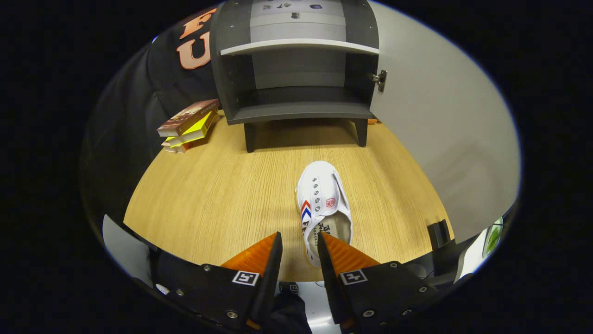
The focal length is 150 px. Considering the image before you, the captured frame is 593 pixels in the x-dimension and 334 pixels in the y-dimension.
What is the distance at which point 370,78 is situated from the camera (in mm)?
243

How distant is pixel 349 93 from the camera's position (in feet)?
1.375

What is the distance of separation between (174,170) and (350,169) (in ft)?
1.720

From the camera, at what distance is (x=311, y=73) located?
1.453ft

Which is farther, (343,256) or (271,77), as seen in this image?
(271,77)

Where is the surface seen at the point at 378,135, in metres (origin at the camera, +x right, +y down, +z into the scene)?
(0.258, -0.143, 0.444)

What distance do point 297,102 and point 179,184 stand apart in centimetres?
41.0

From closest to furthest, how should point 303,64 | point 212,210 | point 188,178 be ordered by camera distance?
point 212,210 < point 188,178 < point 303,64

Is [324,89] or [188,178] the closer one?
[188,178]

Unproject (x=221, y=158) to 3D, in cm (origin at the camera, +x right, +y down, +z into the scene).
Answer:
(-22.4, -4.6, 38.6)

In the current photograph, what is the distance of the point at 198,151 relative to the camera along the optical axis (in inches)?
16.39

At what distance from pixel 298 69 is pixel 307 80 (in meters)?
0.060

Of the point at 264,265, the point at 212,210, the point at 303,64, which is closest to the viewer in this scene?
the point at 264,265

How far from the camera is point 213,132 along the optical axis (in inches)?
19.17

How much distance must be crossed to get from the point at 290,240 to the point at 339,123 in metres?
0.444

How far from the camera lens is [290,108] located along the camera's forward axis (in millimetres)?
322

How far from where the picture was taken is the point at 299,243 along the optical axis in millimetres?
237

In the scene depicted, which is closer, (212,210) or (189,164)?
(212,210)

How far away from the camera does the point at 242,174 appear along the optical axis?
1.132 ft

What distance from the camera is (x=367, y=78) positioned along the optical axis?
0.975ft

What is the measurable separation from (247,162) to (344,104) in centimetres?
30.4

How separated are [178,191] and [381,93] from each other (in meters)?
0.560

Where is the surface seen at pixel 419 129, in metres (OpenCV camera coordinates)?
(0.179, -0.076, 0.167)
